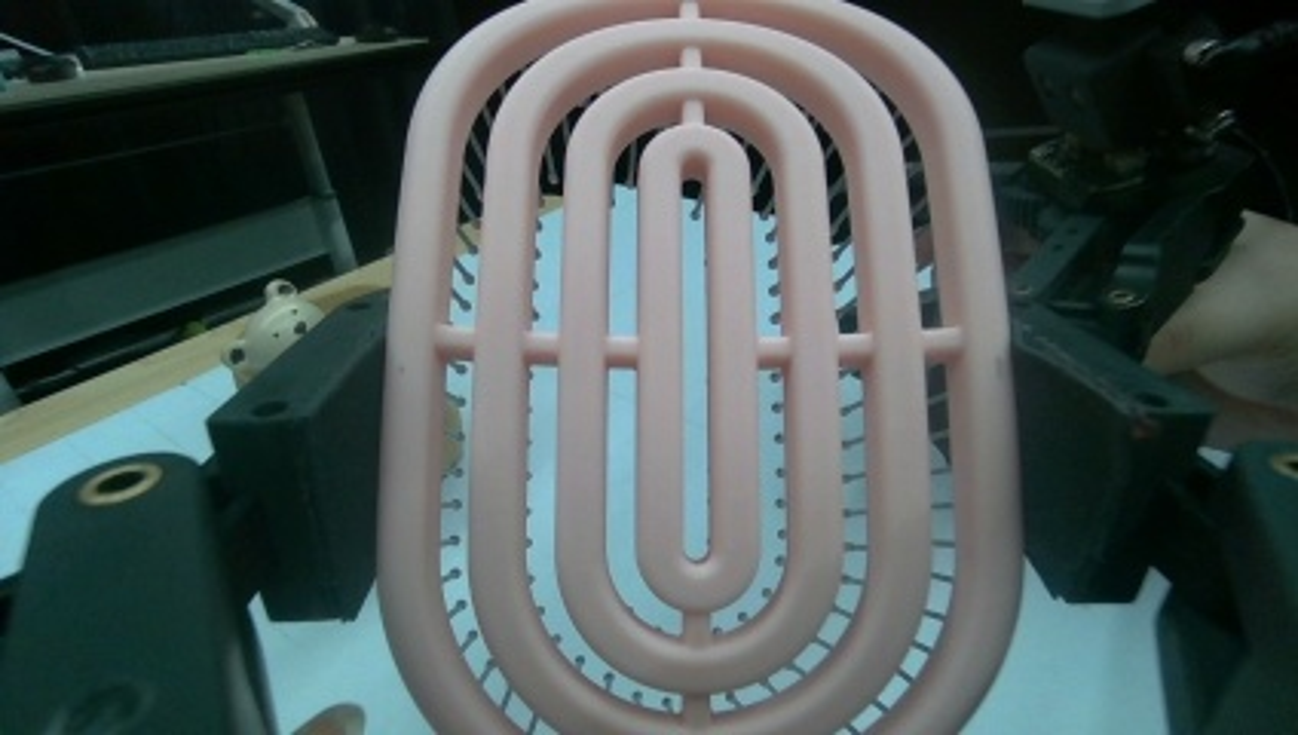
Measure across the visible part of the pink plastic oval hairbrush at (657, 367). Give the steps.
True size ≈ 6.9 cm
Endpoints: (387, 367), (1008, 367)
Size in pixels = 1008 - 387 = 621 px
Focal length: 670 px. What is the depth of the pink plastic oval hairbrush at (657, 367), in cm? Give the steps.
Distance from the camera = focal length × true size / size in pixels = 670 × 6.9 / 621 = 7.4 cm
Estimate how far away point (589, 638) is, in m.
0.072
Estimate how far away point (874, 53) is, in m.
0.085
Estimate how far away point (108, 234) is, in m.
1.438
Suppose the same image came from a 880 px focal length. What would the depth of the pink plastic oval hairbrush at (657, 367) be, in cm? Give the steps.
Distance from the camera = focal length × true size / size in pixels = 880 × 6.9 / 621 = 9.8 cm
